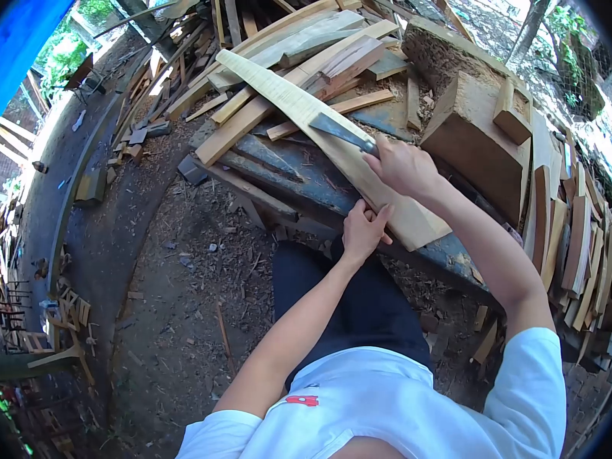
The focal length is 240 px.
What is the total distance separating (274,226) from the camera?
1.081 meters

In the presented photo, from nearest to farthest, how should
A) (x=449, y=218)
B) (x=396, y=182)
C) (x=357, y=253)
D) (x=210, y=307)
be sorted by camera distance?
(x=449, y=218), (x=396, y=182), (x=357, y=253), (x=210, y=307)

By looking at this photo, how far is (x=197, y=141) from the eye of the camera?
525mm

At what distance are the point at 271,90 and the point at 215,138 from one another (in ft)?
0.546

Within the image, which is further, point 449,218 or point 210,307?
point 210,307

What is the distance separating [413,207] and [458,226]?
0.149m

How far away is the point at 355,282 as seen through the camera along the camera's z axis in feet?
1.739

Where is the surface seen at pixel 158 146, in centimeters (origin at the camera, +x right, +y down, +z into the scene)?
(-95.1, -54.0, 123.6)

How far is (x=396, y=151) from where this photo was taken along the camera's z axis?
320 mm

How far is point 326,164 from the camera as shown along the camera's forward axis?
1.553 ft

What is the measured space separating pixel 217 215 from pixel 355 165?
922 millimetres

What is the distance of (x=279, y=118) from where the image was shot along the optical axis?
0.492 meters

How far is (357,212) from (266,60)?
0.467 meters

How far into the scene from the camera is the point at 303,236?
1.078 metres

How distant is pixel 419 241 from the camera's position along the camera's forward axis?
1.320ft

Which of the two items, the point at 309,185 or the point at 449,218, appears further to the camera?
the point at 309,185

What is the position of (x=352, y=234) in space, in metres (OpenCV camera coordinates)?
(0.079, 0.008, 0.398)

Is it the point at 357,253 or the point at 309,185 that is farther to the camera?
the point at 309,185

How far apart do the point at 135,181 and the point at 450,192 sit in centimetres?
162.2

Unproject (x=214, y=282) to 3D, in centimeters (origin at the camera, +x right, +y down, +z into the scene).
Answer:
(-46.7, 27.0, 111.8)

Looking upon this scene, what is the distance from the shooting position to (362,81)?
497 millimetres

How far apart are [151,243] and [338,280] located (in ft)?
3.995

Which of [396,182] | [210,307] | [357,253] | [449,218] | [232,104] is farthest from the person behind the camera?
[210,307]
